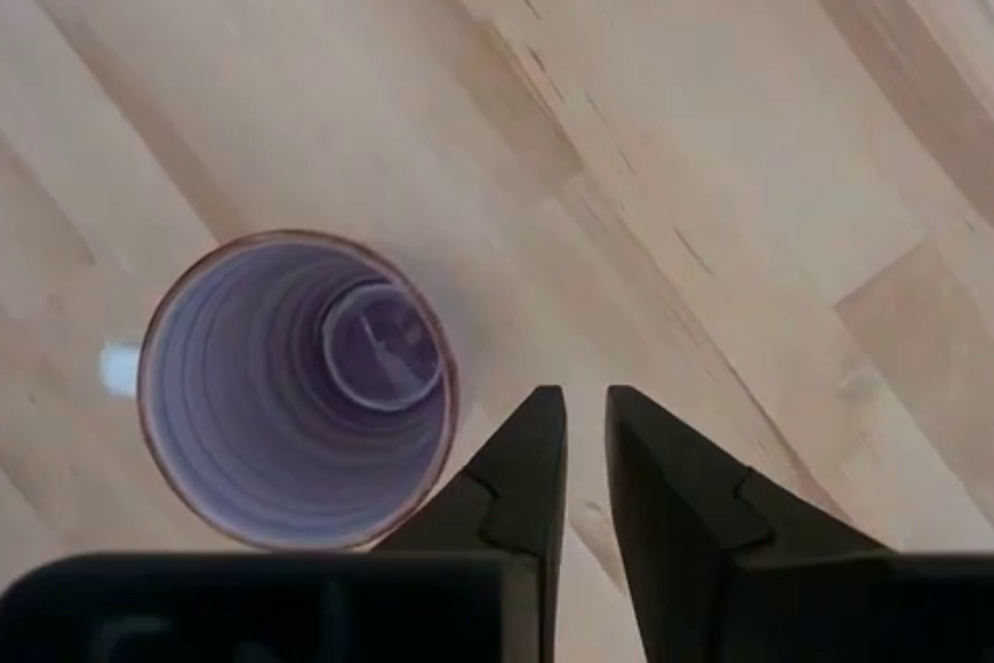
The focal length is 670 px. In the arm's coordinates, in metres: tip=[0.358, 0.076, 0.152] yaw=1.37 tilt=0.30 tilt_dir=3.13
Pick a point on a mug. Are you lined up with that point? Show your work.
Mug: pixel (299, 390)
Going straight down, the gripper lands at: (582, 317)
Error right in the picture ~ -0.104 m
Error up in the picture ~ -0.024 m
Picture right, in the arm's axes = (cos(yaw), sin(yaw)) = (cos(1.37), sin(1.37)) = (0.199, 0.980)
Picture up, in the arm's axes = (-sin(yaw), cos(yaw)) = (-0.980, 0.199)
Move = error right * picture right + error up * picture up = -0.104 * (0.199, 0.980) + (-0.024) * (-0.980, 0.199) = (0.003, -0.107) m
Goal = tip + move = (0.358, 0.076) + (0.003, -0.107) = (0.361, -0.031) m
Distance to move = sqrt(0.003**2 + (-0.107)**2) = 0.107 m
Lined up (within 0.02 m)? 0.107 >= 0.02, so no
